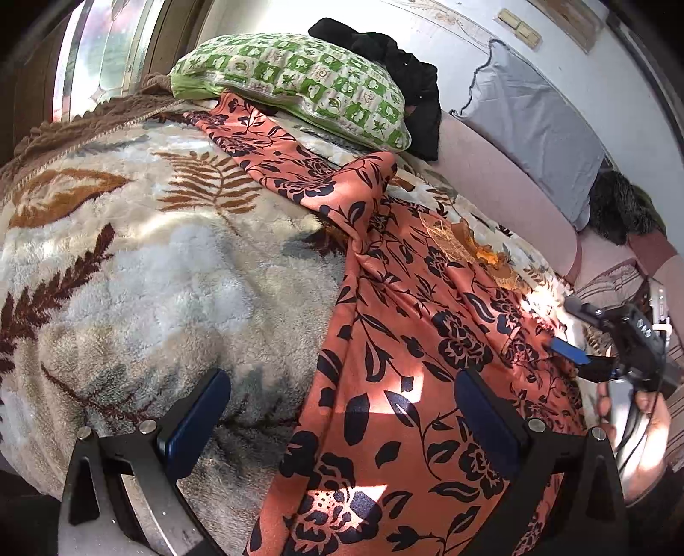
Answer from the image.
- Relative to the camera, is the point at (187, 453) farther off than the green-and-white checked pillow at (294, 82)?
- No.
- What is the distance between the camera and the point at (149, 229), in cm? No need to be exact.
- ~15 centimetres.
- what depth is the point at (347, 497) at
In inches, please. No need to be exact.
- ~4 inches.
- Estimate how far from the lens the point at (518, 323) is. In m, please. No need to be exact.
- ~0.29 metres.
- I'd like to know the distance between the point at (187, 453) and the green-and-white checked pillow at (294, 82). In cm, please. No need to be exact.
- ~51 centimetres.
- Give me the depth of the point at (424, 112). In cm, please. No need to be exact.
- ~51 centimetres.
